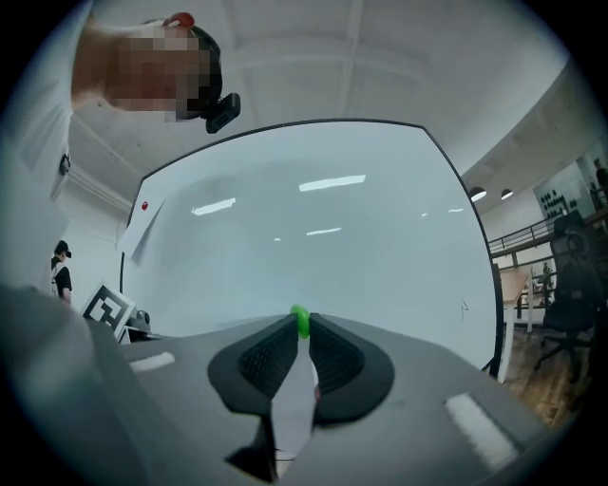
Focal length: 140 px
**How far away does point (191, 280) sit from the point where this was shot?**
It's about 10.2 in away.

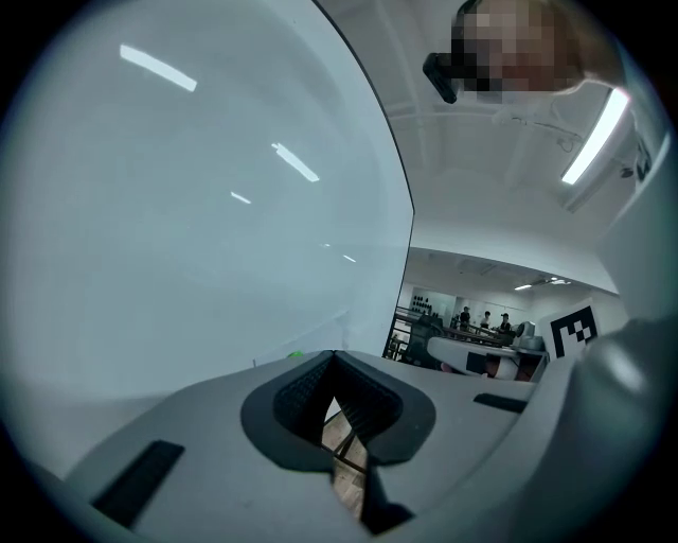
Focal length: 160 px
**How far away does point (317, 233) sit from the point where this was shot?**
It's about 8.0 in away.

